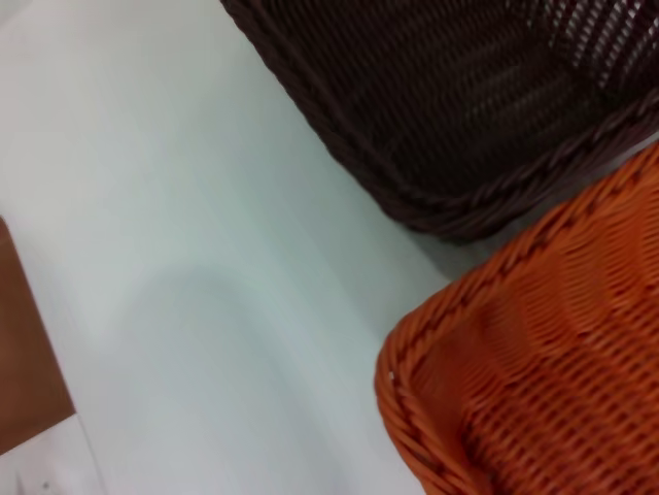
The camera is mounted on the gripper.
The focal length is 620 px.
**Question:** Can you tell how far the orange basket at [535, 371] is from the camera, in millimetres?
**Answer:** Somewhere near 300 mm.

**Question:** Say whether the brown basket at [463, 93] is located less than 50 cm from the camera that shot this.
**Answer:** yes

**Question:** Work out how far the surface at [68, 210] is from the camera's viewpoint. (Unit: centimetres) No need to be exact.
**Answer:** Maybe 38 cm.

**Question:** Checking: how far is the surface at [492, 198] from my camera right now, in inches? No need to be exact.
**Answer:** Its depth is about 10 in.

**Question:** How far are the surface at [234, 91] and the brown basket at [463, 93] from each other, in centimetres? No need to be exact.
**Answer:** Roughly 15 cm.

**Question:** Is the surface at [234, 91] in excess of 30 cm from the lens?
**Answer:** yes

